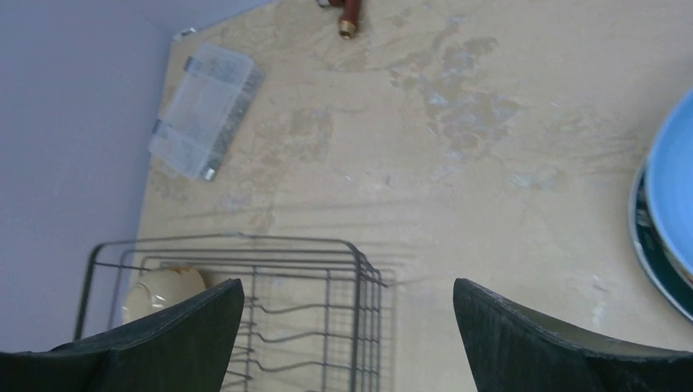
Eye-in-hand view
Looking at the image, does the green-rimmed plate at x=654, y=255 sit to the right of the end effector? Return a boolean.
True

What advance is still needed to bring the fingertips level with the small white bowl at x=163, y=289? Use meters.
Approx. 0.176 meters.

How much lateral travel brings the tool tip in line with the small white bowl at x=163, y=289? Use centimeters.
23.6 centimeters left.

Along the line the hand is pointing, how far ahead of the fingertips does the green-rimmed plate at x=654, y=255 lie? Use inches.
Approx. 3.1 inches.

